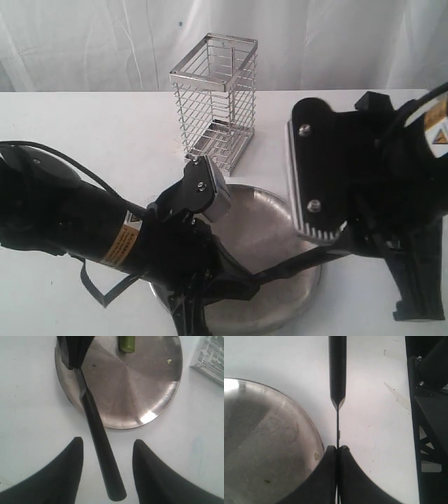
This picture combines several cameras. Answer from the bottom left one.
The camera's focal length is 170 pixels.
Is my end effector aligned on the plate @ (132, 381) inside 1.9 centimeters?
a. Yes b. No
b. No
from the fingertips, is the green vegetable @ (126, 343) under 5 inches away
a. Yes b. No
b. No
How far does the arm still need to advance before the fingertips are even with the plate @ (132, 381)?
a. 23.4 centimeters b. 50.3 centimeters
a. 23.4 centimeters
